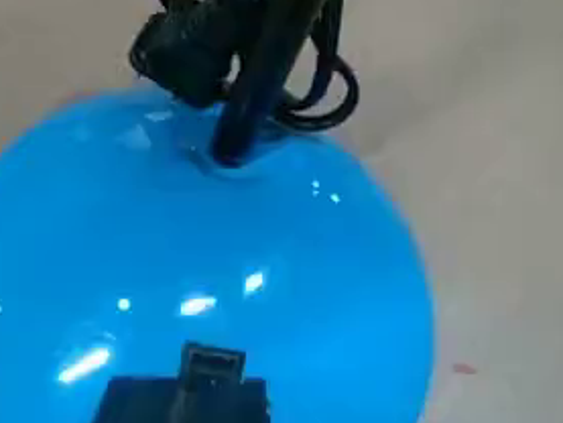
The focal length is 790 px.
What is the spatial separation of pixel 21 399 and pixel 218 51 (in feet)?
0.33

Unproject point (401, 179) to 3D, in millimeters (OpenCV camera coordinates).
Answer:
(40, -11, 270)

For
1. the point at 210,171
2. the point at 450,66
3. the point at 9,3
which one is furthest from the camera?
the point at 450,66

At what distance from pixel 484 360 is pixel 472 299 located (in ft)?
0.07

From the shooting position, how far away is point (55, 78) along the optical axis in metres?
0.25

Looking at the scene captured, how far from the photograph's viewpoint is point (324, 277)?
0.760 ft

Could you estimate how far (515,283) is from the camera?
0.26 metres

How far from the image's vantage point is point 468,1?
32.4 centimetres

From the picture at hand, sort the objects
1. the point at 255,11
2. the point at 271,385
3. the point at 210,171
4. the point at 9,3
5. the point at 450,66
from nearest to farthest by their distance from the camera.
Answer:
the point at 255,11, the point at 271,385, the point at 210,171, the point at 9,3, the point at 450,66

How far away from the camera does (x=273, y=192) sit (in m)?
0.24

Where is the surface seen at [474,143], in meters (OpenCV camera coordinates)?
(0.069, -0.025, 0.288)

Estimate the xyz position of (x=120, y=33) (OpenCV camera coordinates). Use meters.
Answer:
(-0.056, -0.062, 0.267)

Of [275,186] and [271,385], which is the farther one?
[275,186]

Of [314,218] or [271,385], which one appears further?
[314,218]

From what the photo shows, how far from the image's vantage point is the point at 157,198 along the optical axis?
22.5 cm

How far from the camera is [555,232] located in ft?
0.91

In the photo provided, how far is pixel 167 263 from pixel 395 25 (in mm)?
144

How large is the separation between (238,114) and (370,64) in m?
0.10

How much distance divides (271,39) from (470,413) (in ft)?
0.42

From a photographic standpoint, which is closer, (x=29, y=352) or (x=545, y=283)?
(x=29, y=352)

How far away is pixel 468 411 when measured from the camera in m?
0.24

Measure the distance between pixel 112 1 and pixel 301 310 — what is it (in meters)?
0.13

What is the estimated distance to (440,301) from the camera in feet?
0.83
